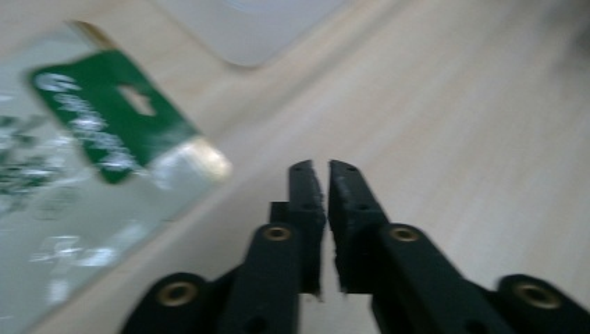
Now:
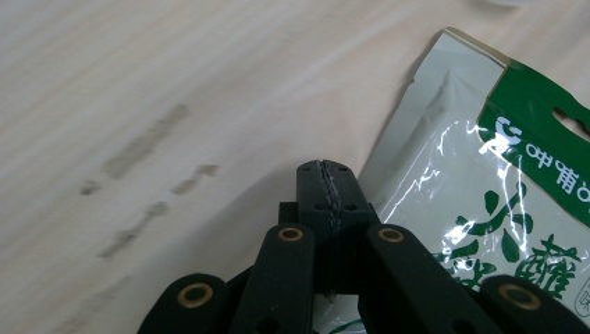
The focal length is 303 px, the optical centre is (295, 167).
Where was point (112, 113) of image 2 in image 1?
out of view
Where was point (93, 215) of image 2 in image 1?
out of view
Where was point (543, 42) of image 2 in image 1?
[274, 89]
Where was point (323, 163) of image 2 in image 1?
on the gripper
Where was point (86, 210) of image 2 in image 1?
out of view
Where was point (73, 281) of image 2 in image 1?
out of view
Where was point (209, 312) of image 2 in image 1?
on the gripper
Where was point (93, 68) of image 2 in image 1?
out of view
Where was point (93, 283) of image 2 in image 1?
out of view
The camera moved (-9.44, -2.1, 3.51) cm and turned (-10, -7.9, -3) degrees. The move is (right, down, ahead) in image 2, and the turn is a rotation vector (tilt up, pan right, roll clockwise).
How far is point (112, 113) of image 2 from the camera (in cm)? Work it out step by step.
Same point in image 1: out of view, so can't triangulate
Depth ≈ 12.2 cm
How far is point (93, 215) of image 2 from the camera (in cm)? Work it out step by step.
Same point in image 1: out of view, so can't triangulate
Depth ≈ 11.3 cm
